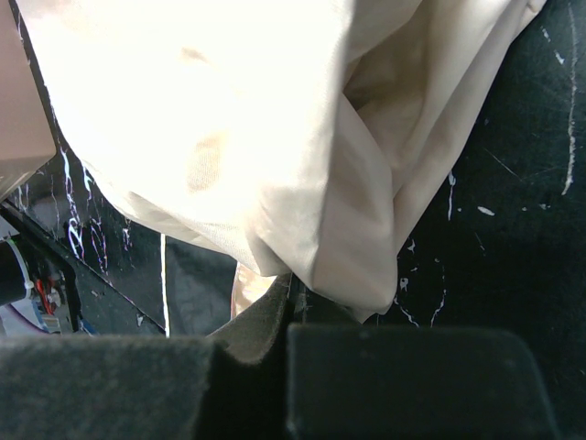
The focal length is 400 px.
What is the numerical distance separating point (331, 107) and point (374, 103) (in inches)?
1.35

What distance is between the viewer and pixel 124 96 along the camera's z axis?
11.1cm

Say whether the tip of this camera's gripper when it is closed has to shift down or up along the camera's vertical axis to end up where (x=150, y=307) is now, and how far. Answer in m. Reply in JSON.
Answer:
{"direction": "down", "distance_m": 0.038}

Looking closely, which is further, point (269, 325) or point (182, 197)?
point (182, 197)

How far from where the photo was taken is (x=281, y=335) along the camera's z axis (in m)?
0.079

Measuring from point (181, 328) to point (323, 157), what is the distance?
0.197 metres

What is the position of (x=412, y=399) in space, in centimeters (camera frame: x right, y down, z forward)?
(0.9, 1.4, 2.9)

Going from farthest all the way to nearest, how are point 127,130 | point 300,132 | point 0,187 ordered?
point 0,187 > point 127,130 > point 300,132

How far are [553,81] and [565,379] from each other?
7.6 cm

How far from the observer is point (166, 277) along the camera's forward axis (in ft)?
0.781

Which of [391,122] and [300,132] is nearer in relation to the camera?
[300,132]

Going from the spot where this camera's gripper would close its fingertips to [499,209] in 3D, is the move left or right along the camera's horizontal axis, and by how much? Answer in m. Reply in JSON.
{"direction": "right", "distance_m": 0.051}

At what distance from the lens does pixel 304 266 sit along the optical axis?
8.7cm

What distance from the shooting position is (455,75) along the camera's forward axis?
89 millimetres

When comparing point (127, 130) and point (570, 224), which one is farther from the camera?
point (127, 130)

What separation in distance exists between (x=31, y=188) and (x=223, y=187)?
359mm

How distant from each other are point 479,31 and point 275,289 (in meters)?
0.081

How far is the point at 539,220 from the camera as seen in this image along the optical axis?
0.094 meters

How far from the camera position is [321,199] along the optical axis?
7.6 cm

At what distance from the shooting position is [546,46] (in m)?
0.085

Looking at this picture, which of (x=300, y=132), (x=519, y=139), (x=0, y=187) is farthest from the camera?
(x=0, y=187)

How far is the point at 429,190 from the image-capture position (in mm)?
108

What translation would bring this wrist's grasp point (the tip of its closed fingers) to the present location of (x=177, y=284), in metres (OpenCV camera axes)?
(-0.068, 0.018, 0.082)

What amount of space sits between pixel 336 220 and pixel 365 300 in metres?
0.027

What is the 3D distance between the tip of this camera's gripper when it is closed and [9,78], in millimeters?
280

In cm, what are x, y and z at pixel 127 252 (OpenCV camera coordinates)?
(-10.7, 2.1, 26.7)

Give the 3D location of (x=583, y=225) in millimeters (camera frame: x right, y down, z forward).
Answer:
(69, 1, 88)
